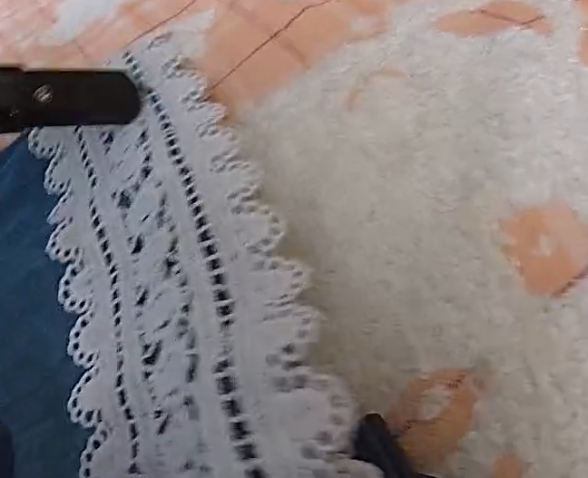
What's the z-distance of pixel <101, 356> from the camera (centimeters)? No need to be exact.
13
Depth of pixel <30, 225> from the viewer (centimeters)? No need to be exact.
18
How far away from the viewer does pixel <169, 391> sit (centimeters)? No need to be exact.
12
What's the front-to-back distance from pixel <455, 170> to pixel <94, 164>, relative to the camera (centimeters)? No need to be exact.
3
Could you check if pixel <184, 419> is closer to the camera than 4.7 cm? Write 1 for yes and 0 for no.
0
I need to know if pixel <387, 267> is closer than 7 cm to the camera. Write 1 for yes and 0 for no.
0
